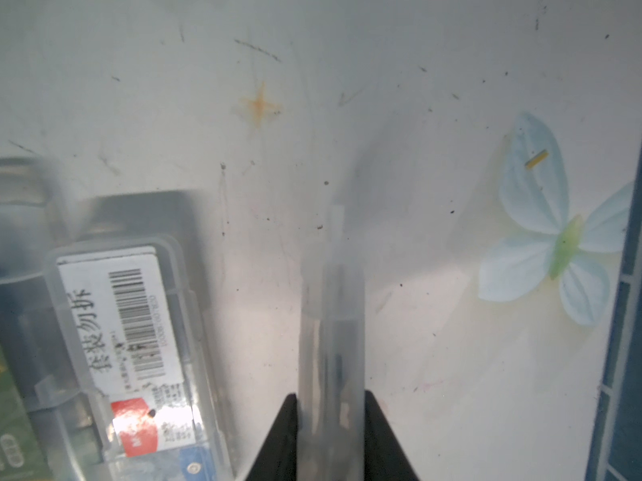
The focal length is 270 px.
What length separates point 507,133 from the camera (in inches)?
5.05

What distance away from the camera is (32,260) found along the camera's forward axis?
10.3cm

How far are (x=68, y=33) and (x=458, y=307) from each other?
0.631ft

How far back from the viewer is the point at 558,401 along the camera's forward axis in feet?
0.531

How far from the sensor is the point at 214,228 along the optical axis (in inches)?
4.43

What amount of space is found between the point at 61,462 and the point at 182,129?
0.128 meters

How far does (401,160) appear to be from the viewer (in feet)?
0.401

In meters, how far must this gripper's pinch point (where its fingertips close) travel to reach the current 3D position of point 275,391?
0.043

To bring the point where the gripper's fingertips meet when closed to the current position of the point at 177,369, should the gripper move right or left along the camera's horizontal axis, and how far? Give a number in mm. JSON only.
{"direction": "left", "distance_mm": 55}

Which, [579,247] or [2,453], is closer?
[2,453]

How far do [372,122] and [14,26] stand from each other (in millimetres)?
129

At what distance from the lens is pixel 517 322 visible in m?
0.147

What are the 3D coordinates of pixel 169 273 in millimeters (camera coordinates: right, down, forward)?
(-54, 11, 97)

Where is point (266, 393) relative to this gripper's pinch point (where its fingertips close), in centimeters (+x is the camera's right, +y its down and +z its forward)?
(-2.7, 1.4, 3.2)

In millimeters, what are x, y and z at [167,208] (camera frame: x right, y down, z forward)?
(-62, -12, 109)

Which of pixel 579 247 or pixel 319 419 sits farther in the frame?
pixel 579 247

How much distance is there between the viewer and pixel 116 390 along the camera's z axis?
9.9 centimetres

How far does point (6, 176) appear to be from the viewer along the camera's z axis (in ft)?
0.324

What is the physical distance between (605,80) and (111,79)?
216 millimetres

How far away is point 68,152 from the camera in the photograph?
0.101 m

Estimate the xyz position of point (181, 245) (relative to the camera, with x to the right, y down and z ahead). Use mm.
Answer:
(-57, 2, 111)

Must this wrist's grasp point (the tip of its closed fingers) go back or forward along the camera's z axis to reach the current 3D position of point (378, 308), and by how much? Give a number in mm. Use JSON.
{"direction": "forward", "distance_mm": 37}

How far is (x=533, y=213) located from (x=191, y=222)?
0.536 feet

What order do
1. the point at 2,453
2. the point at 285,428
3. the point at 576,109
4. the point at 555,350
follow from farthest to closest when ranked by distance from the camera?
the point at 555,350 → the point at 576,109 → the point at 2,453 → the point at 285,428

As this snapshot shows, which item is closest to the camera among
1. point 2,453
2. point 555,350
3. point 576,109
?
point 2,453

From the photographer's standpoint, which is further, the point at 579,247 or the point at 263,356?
the point at 579,247

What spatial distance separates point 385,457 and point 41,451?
0.414 feet
